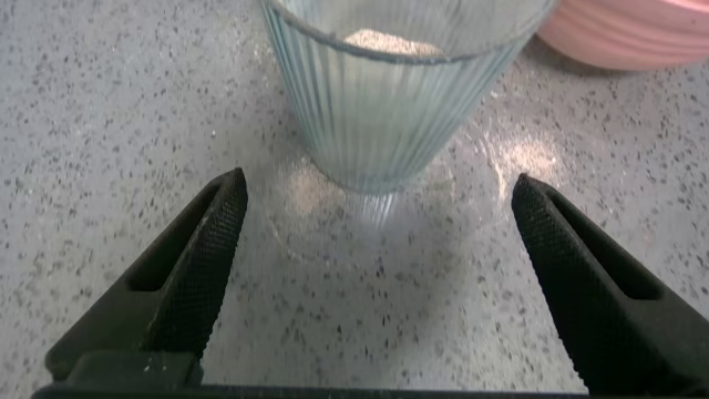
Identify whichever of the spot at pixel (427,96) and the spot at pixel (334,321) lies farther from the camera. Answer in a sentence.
The spot at pixel (334,321) is more distant.
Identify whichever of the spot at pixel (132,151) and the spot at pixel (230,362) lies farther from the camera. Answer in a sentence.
The spot at pixel (132,151) is more distant.
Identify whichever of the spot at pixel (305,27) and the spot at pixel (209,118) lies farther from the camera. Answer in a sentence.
The spot at pixel (209,118) is more distant.
